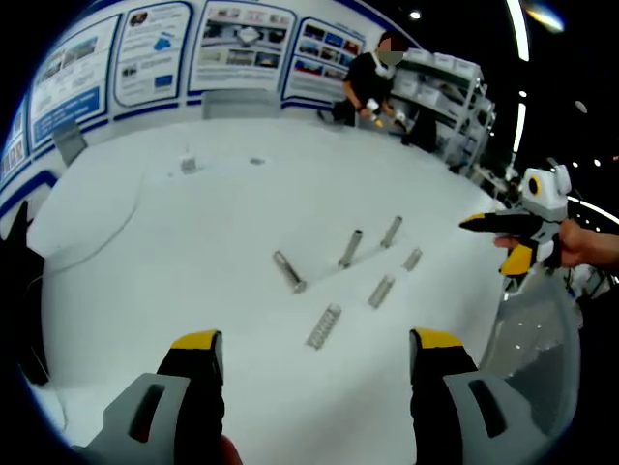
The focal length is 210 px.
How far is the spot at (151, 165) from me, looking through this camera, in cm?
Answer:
Estimated at 36.6 cm.
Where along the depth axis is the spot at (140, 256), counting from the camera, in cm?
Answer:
Roughly 19.9 cm from the viewpoint.
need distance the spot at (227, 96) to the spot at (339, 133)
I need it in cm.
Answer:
Estimated: 60.2 cm.
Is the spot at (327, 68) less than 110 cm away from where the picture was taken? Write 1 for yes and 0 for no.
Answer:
0
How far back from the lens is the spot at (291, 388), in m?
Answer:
Roughly 0.146 m from the viewpoint.
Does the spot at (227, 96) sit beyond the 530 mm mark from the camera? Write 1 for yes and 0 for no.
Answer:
1
